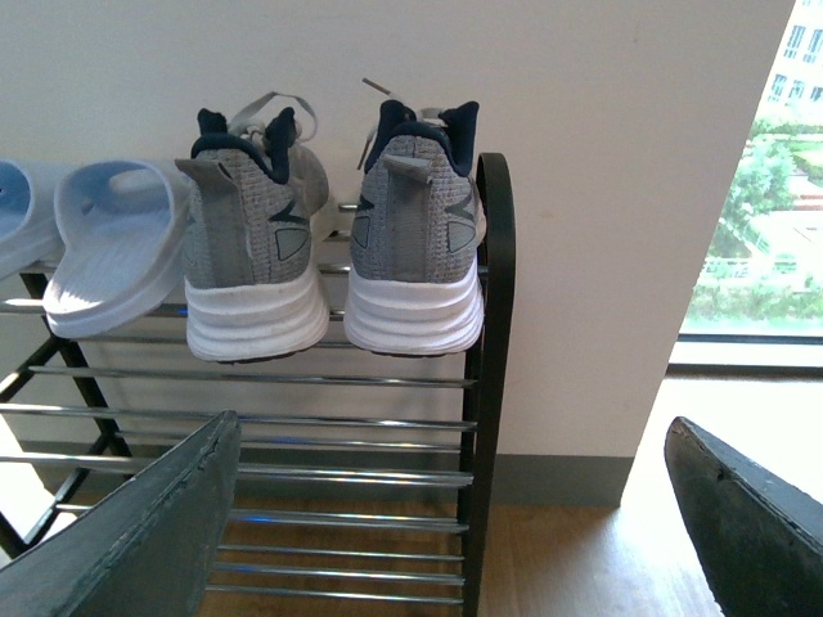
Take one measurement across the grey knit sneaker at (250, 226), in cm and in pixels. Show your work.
Actual size ≈ 6.4 cm
Opposite edges: (187, 230), (309, 223)
Apparent size = sqrt((309 - 187)^2 + (230 - 223)^2) = 122 px
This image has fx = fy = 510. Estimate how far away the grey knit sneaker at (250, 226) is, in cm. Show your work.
Depth = focal length * actual size / apparent size = 510 * 6.4 / 122 = 26.8 cm
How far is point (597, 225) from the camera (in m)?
0.509
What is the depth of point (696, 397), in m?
1.038
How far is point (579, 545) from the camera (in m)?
0.732
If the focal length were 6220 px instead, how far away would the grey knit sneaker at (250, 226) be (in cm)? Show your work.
Depth = focal length * actual size / apparent size = 6220 * 6.4 / 122 = 326.3 cm
